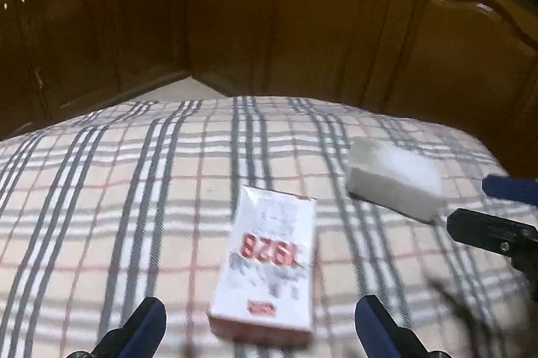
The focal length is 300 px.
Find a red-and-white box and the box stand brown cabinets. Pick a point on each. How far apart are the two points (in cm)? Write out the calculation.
Red-and-white box: at (266, 264), depth: about 15.2 cm
Box stand brown cabinets: at (272, 11), depth: about 78.1 cm
Gap across the image: about 69.9 cm
Depth gap = 78.1 - 15.2 = 62.9 cm
Straight-line distance = sqrt(gap across the image^2 + depth gap^2) = sqrt(69.9^2 + 62.9^2) = 94.0 cm
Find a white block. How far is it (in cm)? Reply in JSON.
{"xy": [392, 182], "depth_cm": 19.9}
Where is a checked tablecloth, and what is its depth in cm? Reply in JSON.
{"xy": [89, 193], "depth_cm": 20.9}
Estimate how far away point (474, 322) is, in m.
0.161
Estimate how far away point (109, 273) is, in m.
0.170
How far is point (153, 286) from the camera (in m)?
0.168
